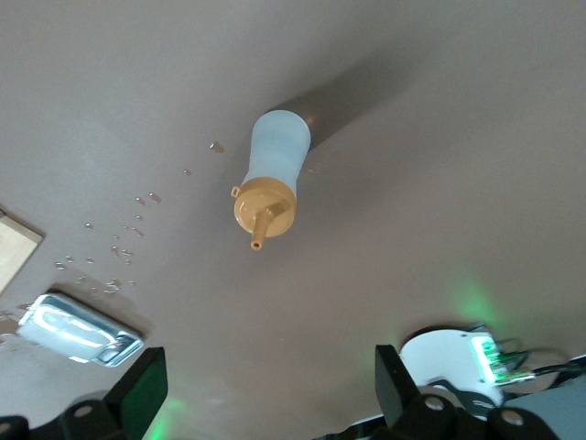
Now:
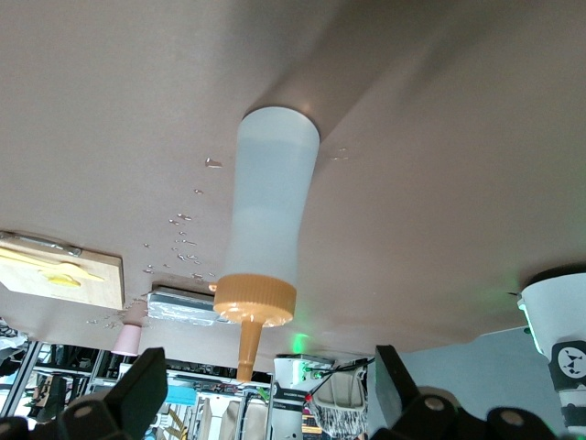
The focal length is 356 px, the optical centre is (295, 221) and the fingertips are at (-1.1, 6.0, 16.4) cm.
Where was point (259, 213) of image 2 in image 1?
[277, 155]
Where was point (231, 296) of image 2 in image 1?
[259, 187]
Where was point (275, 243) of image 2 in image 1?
[290, 171]
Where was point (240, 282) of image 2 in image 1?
[265, 181]
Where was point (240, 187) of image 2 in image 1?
[261, 145]
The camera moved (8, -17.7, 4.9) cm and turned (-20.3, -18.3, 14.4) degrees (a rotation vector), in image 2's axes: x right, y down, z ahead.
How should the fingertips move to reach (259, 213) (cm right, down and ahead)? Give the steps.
In image 1: (277, 155)
Lens distortion: small
Without the rotation = (277, 155) rotated by (20.3, 18.3, -14.4) degrees = (362, -3)
Shift in y = -3 - 213 = -216 px
Pixels from centre = -3 - 221 = -224 px
Depth = (focal length * move down - pixels from centre * move ahead) / shift = (356 * (-17.7) - (-224) * 4.9) / (-216) = (-6301.2 - (-1097.6)) / (-216) = -5203.6 / (-216) = 24.1 cm
Right of the camera = (x - centre x) * depth / focal length = (259 - 295) * 24.1 / 356 = -2.4 cm
Down from the camera = (y - centre y) * depth / focal length = (213 - 221) * 24.1 / 356 = -0.5 cm
Offset = (right, down, depth) - fingertips = (-2.4, -0.5, 24.1) - (-1.1, 6.0, 16.4) = (-1.3, -6.5, 7.7) cm
Would closing now pinch that exact spot? no
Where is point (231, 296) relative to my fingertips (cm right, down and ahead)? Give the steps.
In image 1: (259, 187)
Lens distortion: small
Without the rotation = (259, 187) rotated by (20.3, 18.3, -14.4) degrees = (350, 44)
Shift in y = 44 - 296 = -252 px
Pixels from centre = 44 - 221 = -177 px
Depth = (focal length * move down - pixels from centre * move ahead) / shift = (356 * (-17.7) - (-177) * 4.9) / (-252) = (-6301.2 - (-867.3)) / (-252) = -5433.9 / (-252) = 21.6 cm
Right of the camera = (x - centre x) * depth / focal length = (231 - 295) * 21.6 / 356 = -3.9 cm
Down from the camera = (y - centre y) * depth / focal length = (296 - 221) * 21.6 / 356 = 4.6 cm
Offset = (right, down, depth) - fingertips = (-3.9, 4.6, 21.6) - (-1.1, 6.0, 16.4) = (-2.8, -1.4, 5.2) cm
Would closing now pinch that exact spot? no
